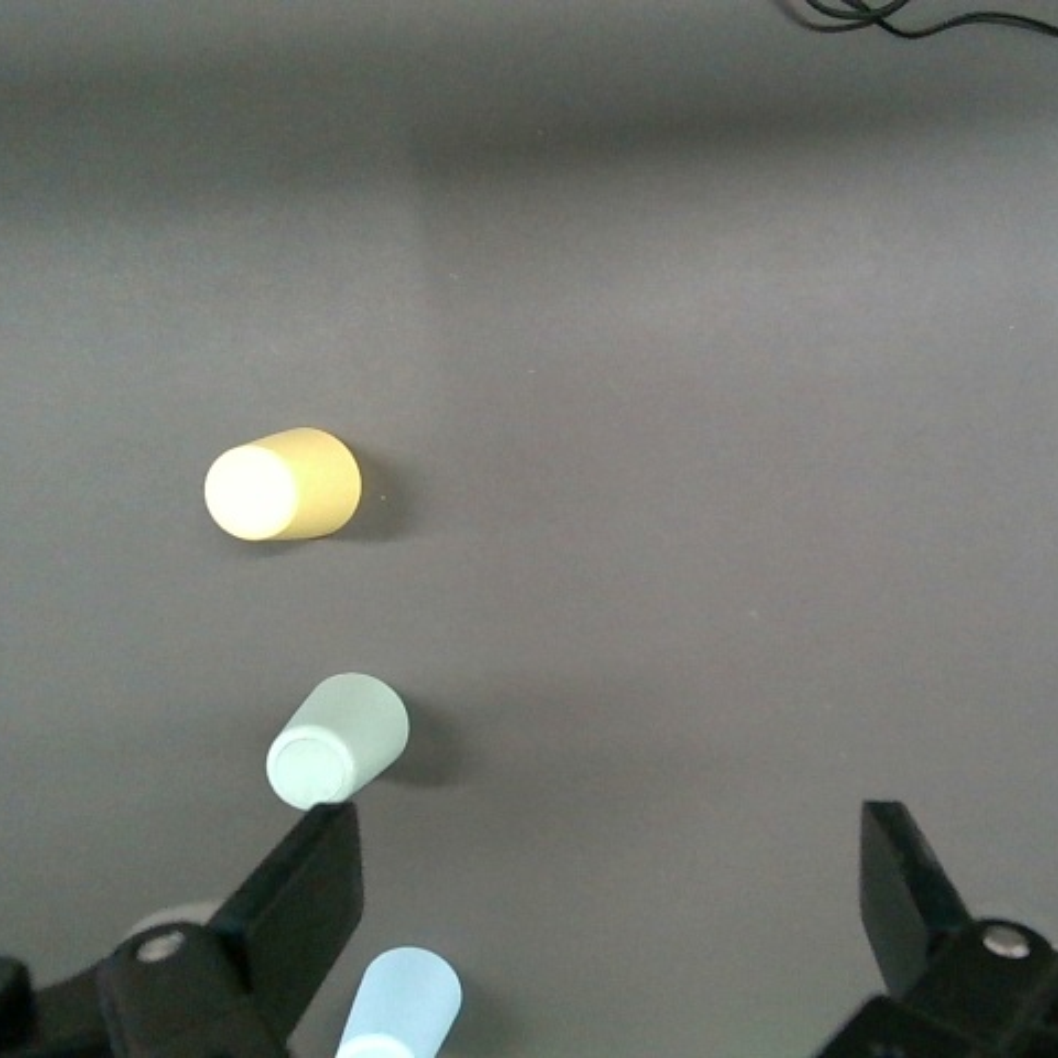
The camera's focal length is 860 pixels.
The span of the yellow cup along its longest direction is 10 centimetres.
